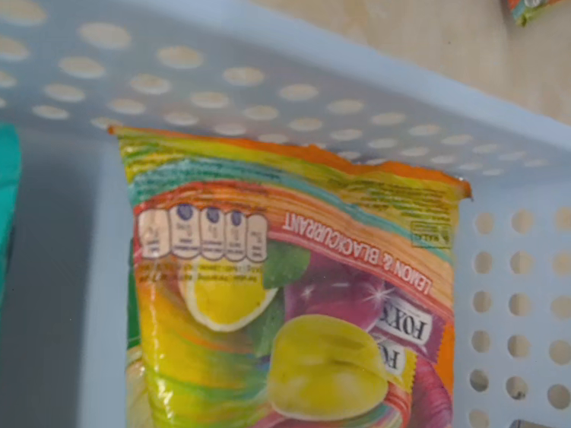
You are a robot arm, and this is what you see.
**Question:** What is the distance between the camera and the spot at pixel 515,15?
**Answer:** The spot at pixel 515,15 sits about 272 mm away.

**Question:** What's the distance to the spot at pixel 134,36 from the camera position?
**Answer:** 89 mm from the camera.

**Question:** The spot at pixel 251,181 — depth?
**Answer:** Depth: 134 mm.

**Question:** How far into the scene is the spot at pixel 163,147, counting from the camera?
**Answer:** 121 mm from the camera.

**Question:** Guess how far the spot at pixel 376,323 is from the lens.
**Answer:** It's roughly 159 mm from the lens.

